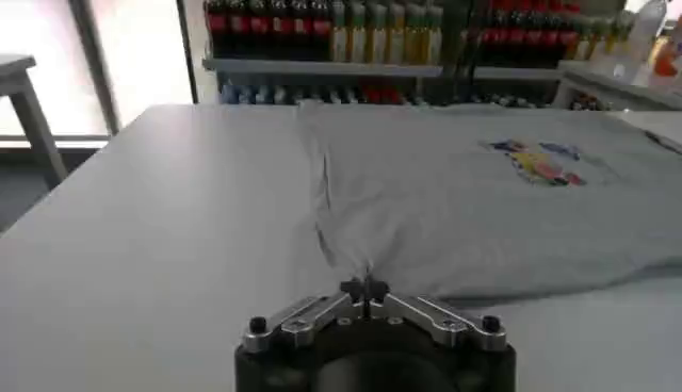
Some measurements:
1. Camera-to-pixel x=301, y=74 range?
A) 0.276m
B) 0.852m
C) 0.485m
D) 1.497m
D
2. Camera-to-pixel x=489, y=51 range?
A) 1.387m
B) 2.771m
A
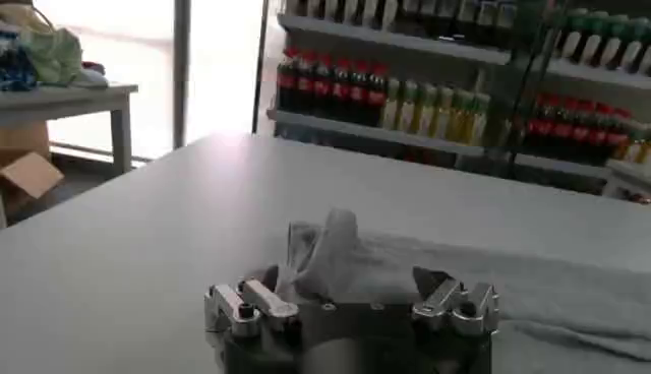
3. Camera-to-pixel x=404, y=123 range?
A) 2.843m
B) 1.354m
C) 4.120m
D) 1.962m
B
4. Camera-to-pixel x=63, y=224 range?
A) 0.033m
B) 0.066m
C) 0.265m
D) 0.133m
C
